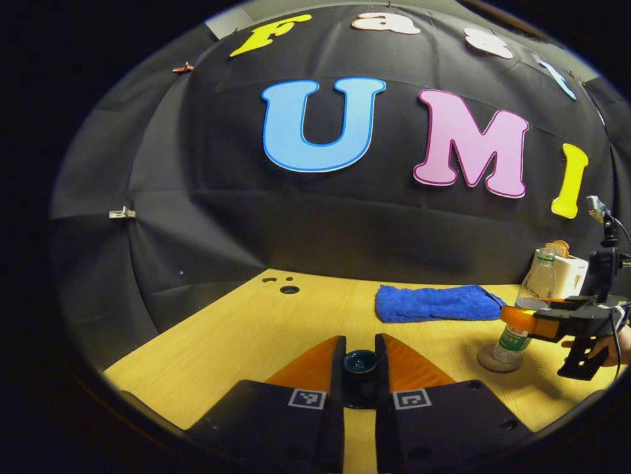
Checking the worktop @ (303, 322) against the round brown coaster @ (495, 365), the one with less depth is the round brown coaster.
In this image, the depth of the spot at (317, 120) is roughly forty-six centimetres.
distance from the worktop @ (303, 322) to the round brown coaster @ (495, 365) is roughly thirty-eight centimetres
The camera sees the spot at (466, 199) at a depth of forty-three centimetres.
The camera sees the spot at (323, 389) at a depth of seven centimetres.
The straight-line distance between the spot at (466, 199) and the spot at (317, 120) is forty-five centimetres.
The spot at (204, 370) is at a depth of twenty-three centimetres.
